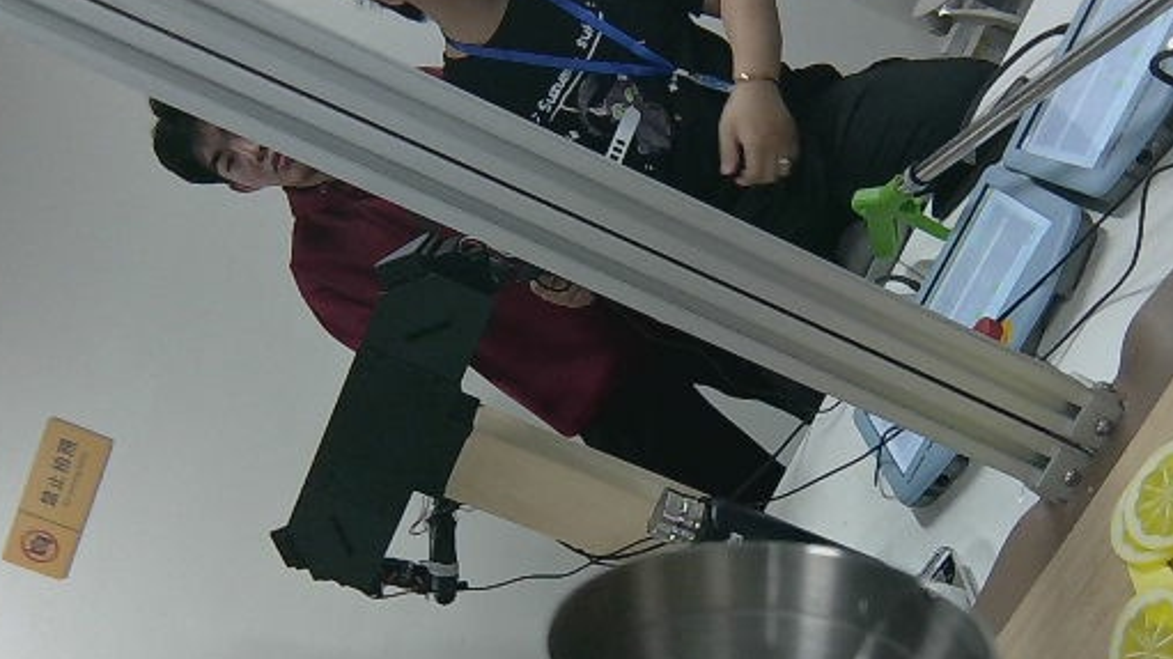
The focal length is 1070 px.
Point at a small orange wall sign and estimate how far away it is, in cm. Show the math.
Location: (56, 506)
Opposite edges: (23, 487), (90, 510)
Apparent size = sqrt((90 - 23)^2 + (510 - 487)^2) = 71 px
Physical size ≈ 15.8 cm
Depth = focal length * physical size / apparent size = 1070 * 15.8 / 71 = 238.1 cm
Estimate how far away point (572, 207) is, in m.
0.532
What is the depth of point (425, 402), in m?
1.212
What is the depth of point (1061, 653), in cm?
54.2
